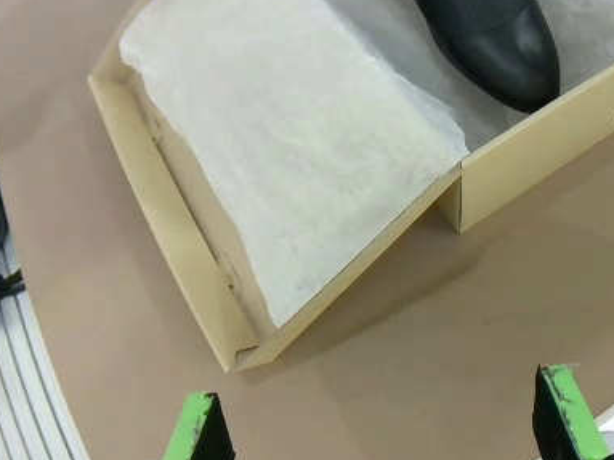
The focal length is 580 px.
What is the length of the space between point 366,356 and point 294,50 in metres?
0.237

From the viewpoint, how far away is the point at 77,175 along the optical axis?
555 mm

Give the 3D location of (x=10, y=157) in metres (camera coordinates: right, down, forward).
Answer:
(-0.334, -0.079, 0.591)

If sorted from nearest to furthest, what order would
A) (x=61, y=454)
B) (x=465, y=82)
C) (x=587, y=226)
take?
(x=587, y=226) → (x=465, y=82) → (x=61, y=454)

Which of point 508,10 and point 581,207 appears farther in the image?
point 581,207

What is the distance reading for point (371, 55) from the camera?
0.381 m

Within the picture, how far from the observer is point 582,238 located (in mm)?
414

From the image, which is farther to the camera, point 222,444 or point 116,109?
point 116,109

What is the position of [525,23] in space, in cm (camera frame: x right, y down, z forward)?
(15.5, -15.2, 38.4)

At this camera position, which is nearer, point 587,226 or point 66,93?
point 587,226

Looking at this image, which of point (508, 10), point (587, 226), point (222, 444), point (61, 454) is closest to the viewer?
point (222, 444)

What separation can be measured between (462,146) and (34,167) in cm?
45.2

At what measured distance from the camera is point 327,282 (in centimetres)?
39.3

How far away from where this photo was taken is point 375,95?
1.236ft

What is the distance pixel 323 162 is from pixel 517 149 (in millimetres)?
135

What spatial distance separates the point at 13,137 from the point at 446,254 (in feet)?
1.606

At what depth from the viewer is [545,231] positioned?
42.4 cm

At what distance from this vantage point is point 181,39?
49.8 centimetres

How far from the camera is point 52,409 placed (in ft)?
2.035

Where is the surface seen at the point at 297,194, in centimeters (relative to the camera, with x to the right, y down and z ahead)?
(-0.7, -2.6, 42.7)

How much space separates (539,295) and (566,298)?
2.1cm

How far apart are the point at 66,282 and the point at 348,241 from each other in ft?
0.935

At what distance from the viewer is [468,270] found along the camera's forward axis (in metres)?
0.428
